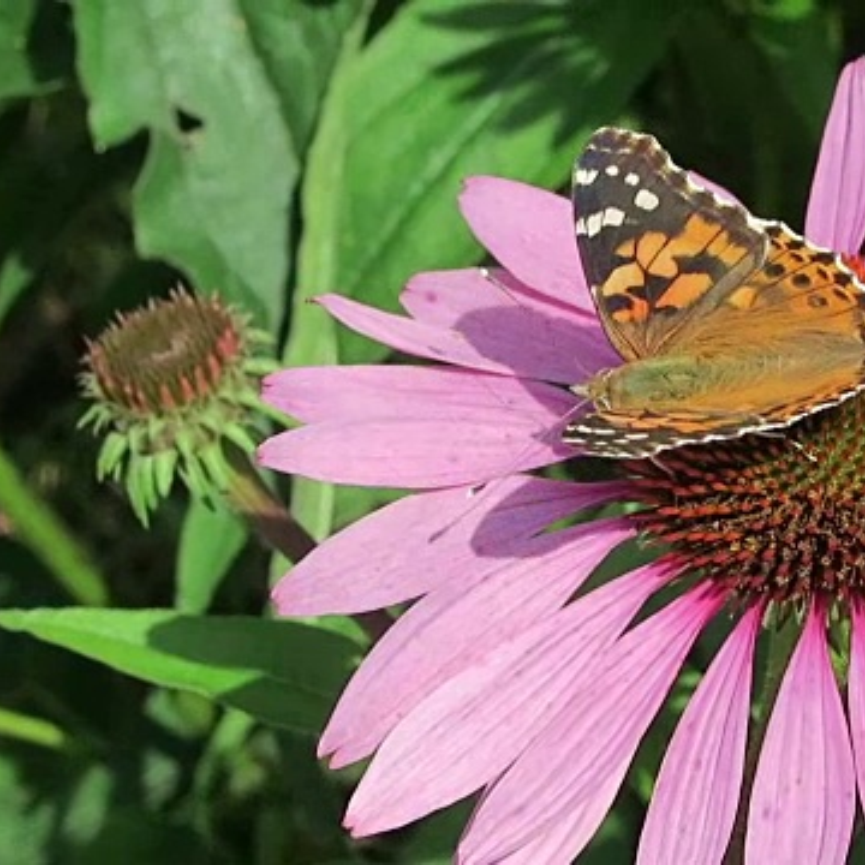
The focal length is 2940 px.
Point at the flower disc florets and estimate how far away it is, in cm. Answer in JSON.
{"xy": [842, 476], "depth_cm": 32.1}
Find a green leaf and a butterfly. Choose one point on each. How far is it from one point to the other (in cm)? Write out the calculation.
Green leaf: at (207, 657), depth ≈ 34.0 cm
Butterfly: at (707, 311), depth ≈ 32.8 cm
Difference across the image ≈ 7.0 cm
Depth difference = 34.0 − 32.8 = 1.2 cm
Straight-line distance = √(difference across the image² + depth difference²) = √(7.0² + 1.2²) = 7.1 cm
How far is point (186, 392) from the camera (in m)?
0.345
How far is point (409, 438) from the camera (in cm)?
32.6
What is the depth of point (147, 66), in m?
0.418
